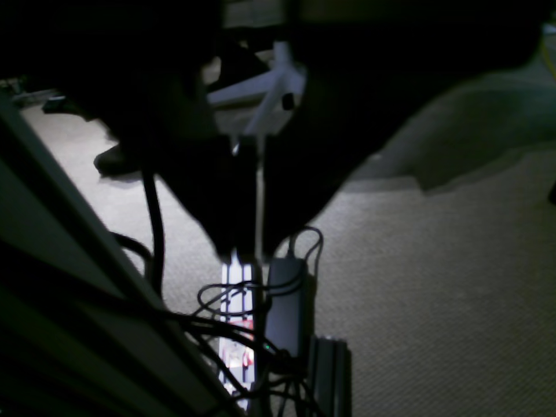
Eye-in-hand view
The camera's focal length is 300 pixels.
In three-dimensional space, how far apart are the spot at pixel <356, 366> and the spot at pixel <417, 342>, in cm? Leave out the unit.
11.7
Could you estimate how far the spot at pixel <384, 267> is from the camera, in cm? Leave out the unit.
67.9
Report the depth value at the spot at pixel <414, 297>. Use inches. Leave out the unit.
24.7
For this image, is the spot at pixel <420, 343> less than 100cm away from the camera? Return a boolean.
true
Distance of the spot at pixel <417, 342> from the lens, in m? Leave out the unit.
0.570
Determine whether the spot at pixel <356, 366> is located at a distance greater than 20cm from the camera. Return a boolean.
true
